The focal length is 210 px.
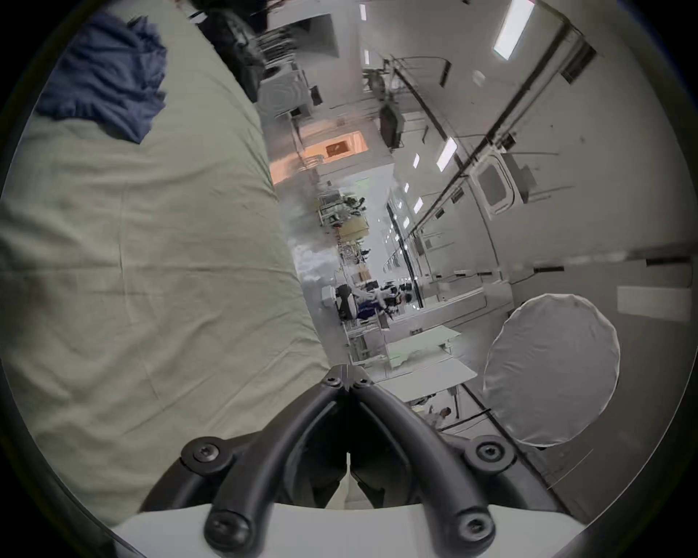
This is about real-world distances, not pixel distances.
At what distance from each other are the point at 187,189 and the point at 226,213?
159mm

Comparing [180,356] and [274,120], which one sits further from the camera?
[274,120]

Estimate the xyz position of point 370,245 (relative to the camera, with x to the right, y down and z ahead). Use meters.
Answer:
(0.758, -1.221, 7.256)

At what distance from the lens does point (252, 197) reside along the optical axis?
0.66m

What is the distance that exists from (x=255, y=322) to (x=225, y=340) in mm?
148

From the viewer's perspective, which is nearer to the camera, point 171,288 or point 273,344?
point 171,288

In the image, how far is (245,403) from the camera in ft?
1.22

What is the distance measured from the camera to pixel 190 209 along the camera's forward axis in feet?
1.09

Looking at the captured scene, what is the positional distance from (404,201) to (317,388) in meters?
7.86

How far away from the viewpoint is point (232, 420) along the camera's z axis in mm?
307

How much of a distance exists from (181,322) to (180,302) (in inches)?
1.42

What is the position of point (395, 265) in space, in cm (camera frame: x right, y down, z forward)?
(162.6, -47.7, 711.3)

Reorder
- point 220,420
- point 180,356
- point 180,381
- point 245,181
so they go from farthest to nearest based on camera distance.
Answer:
point 245,181 > point 220,420 > point 180,356 > point 180,381

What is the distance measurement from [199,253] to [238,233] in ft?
0.66

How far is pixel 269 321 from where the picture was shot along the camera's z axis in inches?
24.33

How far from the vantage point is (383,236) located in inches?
284.48

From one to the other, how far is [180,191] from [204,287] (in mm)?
206

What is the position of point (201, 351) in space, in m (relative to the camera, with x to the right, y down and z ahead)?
(-0.271, 0.132, 0.301)

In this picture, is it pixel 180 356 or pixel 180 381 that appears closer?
pixel 180 381

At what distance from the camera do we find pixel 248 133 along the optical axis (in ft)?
2.19

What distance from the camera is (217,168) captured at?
44.5 centimetres

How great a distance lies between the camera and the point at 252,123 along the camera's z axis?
0.71 meters

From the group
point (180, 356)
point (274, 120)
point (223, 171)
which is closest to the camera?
point (180, 356)
